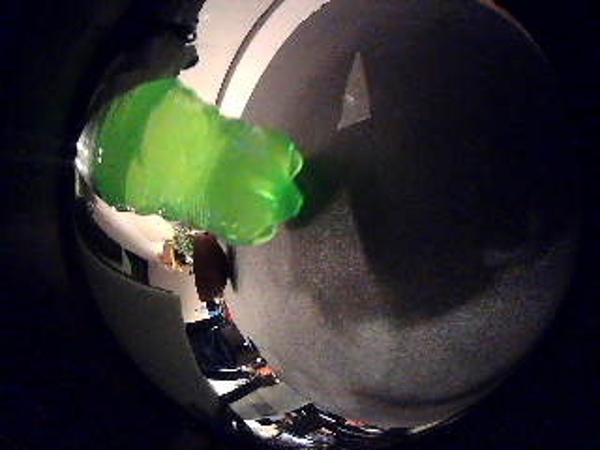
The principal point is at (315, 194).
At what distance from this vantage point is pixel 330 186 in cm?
7.0

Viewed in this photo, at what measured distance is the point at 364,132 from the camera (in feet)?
0.193

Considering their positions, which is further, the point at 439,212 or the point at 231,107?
the point at 231,107

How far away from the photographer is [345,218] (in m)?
0.061

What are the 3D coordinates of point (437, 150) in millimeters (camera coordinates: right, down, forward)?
(35, -13, 36)

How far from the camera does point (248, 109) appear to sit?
40.1cm

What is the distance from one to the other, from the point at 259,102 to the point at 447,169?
0.365 m

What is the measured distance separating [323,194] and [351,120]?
4.0 centimetres

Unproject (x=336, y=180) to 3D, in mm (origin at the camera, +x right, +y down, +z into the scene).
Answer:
(5, -6, 68)

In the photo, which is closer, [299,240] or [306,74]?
[299,240]

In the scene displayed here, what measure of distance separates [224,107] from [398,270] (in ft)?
2.819

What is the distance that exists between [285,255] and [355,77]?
0.128m

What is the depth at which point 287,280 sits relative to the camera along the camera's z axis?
93mm

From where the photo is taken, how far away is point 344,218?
2.44 inches

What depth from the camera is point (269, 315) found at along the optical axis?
0.376 feet

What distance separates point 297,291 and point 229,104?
2.675ft

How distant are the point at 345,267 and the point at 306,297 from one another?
0.042 metres

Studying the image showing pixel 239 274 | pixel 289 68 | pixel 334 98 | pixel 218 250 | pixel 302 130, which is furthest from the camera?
pixel 218 250

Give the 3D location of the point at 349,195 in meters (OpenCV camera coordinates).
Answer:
(0.010, 0.001, 0.061)

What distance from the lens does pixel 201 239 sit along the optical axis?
25.5cm

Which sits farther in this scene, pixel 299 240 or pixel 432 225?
pixel 299 240

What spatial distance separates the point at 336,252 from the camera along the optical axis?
0.211 ft

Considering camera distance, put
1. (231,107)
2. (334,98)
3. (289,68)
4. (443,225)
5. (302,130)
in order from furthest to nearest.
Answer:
(231,107) > (289,68) > (302,130) > (334,98) > (443,225)
